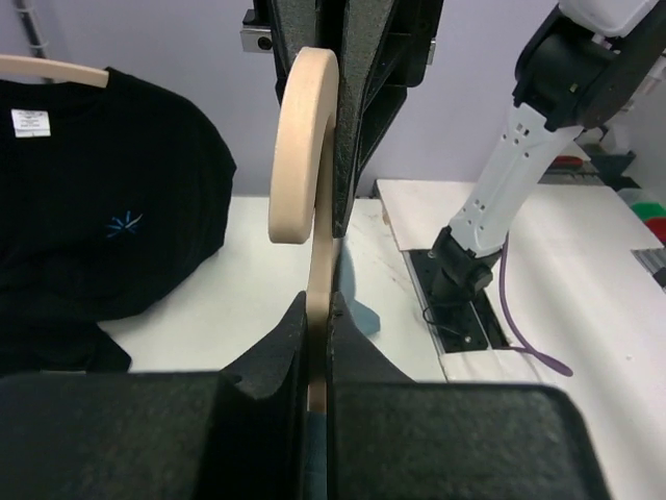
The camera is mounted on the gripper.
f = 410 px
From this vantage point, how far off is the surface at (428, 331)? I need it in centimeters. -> ~62.9 cm
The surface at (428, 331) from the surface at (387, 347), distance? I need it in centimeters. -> ~7.5 cm
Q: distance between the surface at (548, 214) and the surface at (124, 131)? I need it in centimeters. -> ~82.6 cm
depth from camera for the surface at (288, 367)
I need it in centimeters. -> ~8.2 cm
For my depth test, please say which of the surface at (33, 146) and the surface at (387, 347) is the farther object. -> The surface at (387, 347)
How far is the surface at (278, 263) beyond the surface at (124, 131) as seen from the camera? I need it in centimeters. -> ~21.7 cm
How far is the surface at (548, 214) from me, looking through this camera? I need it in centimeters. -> ~88.5 cm
